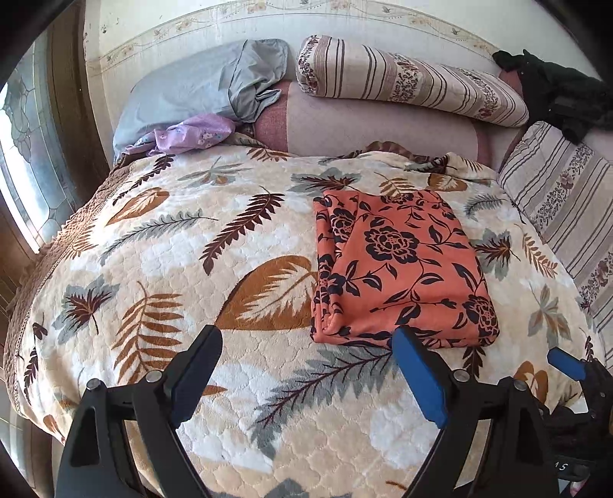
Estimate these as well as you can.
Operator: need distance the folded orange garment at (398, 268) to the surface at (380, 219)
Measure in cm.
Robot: 8.8 cm
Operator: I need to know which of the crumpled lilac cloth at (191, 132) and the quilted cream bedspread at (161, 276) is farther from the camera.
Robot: the crumpled lilac cloth
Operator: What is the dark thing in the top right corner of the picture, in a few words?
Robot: a crumpled black cloth
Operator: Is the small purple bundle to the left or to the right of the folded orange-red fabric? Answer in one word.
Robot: Left
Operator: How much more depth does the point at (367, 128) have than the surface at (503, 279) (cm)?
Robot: 27.3 cm
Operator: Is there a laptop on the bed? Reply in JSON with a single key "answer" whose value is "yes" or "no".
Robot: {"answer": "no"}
